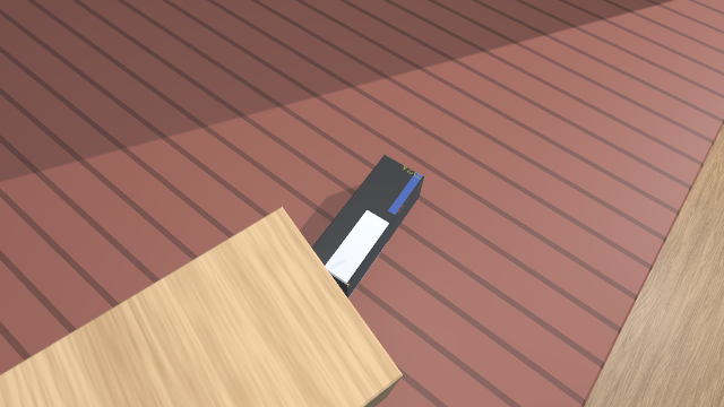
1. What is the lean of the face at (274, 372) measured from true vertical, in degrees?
90
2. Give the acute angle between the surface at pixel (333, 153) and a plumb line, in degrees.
90
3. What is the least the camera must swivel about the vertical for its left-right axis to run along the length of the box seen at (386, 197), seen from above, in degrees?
56
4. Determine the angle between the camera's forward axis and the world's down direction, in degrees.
28
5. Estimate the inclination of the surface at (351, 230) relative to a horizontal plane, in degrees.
0
